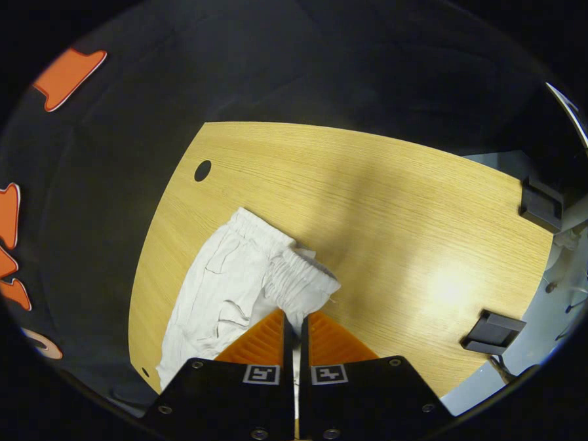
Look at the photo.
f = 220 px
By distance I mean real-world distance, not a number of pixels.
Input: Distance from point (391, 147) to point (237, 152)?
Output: Close to 28.0 cm.
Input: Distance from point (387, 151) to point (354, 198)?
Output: Close to 9.5 cm.
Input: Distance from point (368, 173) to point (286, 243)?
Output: Close to 15.3 cm.
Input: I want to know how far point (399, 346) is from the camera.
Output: 18.4 cm or so.
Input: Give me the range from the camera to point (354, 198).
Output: Roughly 26.5 cm from the viewpoint.
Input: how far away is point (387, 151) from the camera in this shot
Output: It's about 26.2 cm away.
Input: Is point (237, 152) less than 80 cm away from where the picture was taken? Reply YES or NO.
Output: YES.
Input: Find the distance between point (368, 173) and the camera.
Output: Looks like 26.6 cm.
